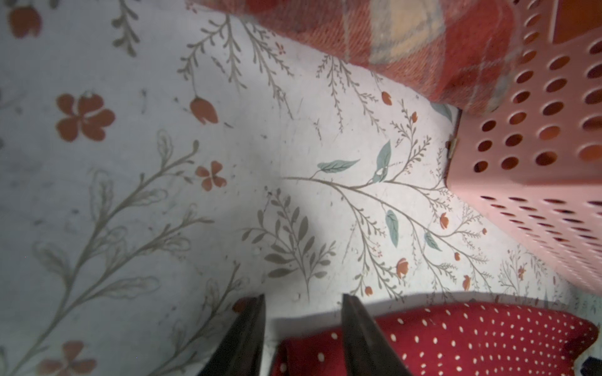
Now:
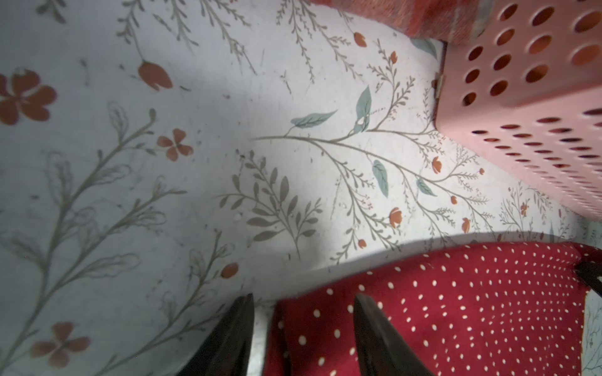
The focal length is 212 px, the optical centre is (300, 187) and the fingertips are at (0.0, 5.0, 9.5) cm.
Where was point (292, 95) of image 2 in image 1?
[321, 141]
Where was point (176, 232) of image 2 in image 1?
[198, 260]
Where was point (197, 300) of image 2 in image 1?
[206, 332]
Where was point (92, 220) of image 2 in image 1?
[122, 239]
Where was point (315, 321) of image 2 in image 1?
[319, 366]
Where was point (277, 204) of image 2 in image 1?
[295, 243]
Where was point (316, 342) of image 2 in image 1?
out of view
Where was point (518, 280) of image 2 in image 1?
[514, 346]
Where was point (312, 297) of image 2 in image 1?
[317, 339]
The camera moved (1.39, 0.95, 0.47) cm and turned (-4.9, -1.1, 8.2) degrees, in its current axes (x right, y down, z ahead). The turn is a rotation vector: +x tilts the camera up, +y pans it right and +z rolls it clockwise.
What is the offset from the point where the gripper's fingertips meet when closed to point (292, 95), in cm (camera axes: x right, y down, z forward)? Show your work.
In image 1: (321, 141)
Lens distortion: small
Corrected for the turn = (321, 141) rotated by (4.9, 1.1, -8.2) degrees = (317, 119)
Parallax in x = 317 - 292 = 25 px
Pixels from centre = 317 - 300 = 17 px
Depth = (focal length · move right - pixels from centre · move ahead) / parallax = (212 · 1.39 - 17 · 0.47) / 25 = (294.68 - 7.99) / 25 = 286.69 / 25 = 11.5 cm
Right of the camera ≈ -0.4 cm
Down from the camera ≈ -4.7 cm
From the fingertips = (right, down, depth) - fingertips = (-0.4, -4.7, 11.5) - (0.0, 5.0, 9.5) = (-0.4, -9.7, 2.0) cm
Is that point where the fingertips would close? no
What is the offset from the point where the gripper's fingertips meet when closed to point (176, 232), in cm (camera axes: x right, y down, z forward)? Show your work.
In image 1: (198, 260)
Lens distortion: small
Corrected for the turn = (198, 260) rotated by (4.9, 1.1, -8.2) degrees = (215, 253)
Parallax in x = 215 - 176 = 39 px
Pixels from centre = 215 - 300 = -85 px
Depth = (focal length · move right - pixels from centre · move ahead) / parallax = (212 · 1.39 - (-85) · 0.47) / 39 = (294.68 - (-39.95)) / 39 = 334.63 / 39 = 8.6 cm
Right of the camera = (x - centre x) · depth / focal length = (176 - 300) · 8.6 / 212 = -5.0 cm
Down from the camera = (y - centre y) · depth / focal length = (232 - 187) · 8.6 / 212 = 1.8 cm
From the fingertips = (right, down, depth) - fingertips = (-5.0, 1.8, 8.6) - (0.0, 5.0, 9.5) = (-5.0, -3.2, -0.9) cm
Is that point where the fingertips would close? no
